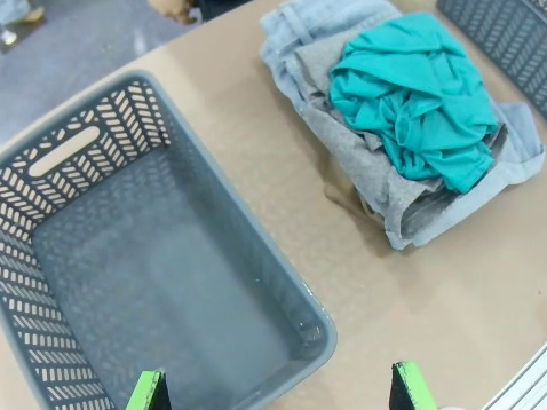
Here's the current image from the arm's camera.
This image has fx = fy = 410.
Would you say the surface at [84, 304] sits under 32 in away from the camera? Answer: yes
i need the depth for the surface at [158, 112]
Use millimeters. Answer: 391 mm.
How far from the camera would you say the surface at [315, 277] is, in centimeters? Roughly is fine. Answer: The camera is 42 cm from the surface at [315, 277].
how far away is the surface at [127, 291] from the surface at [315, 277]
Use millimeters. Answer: Around 193 mm, point to point.
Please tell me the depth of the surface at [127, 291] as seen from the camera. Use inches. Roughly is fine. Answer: Around 16 in.
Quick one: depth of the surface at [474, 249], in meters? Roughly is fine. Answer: Roughly 0.44 m from the viewpoint.
